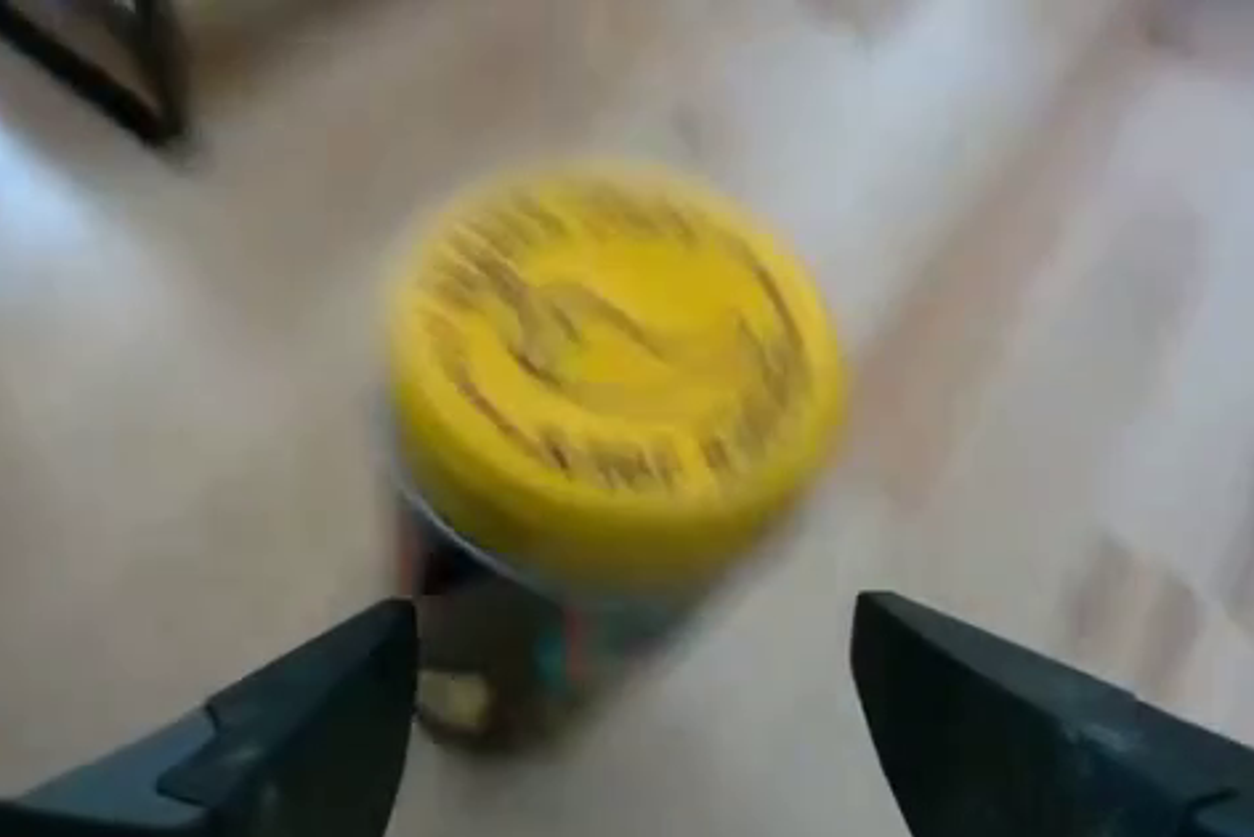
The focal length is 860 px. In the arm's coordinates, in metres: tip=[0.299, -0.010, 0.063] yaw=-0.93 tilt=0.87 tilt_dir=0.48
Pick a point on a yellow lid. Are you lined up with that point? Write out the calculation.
Yellow lid: pixel (620, 373)
Going straight down, the gripper lands at: (624, 637)
Offset right in the picture: about -0.007 m
Offset up in the picture: about 0.017 m
Picture right, in the arm's axes = (cos(yaw), sin(yaw)) = (cos(-0.93), sin(-0.93)) = (0.598, -0.802)
Picture up, in the arm's axes = (-sin(yaw), cos(yaw)) = (0.802, 0.598)
Move = offset right * picture right + offset up * picture up = -0.007 * (0.598, -0.802) + 0.017 * (0.802, 0.598) = (0.009, 0.016) m
New position = tip + move = (0.299, -0.010) + (0.009, 0.016) = (0.308, 0.006) m
Length of the move = sqrt(0.009^2 + 0.016^2) = 0.018 m
Lined up (within 0.02 m)? 0.018 < 0.02, so yes
